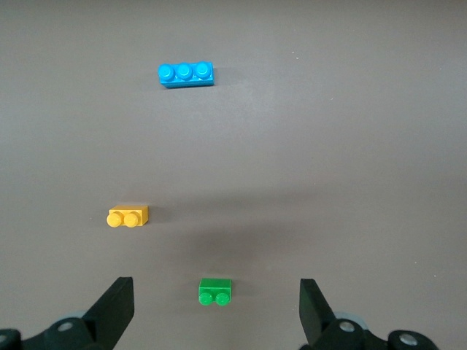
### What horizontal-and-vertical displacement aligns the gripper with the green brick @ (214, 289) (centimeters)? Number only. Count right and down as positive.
(-3.1, +19.0)

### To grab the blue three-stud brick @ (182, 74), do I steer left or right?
left

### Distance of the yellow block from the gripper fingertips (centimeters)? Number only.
41.5

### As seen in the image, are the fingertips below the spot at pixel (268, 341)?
no

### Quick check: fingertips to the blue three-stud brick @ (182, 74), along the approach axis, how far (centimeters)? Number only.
34.3

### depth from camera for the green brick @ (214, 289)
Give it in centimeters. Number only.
55.3

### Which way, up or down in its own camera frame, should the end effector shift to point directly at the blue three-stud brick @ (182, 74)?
up

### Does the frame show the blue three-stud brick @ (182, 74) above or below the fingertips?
above

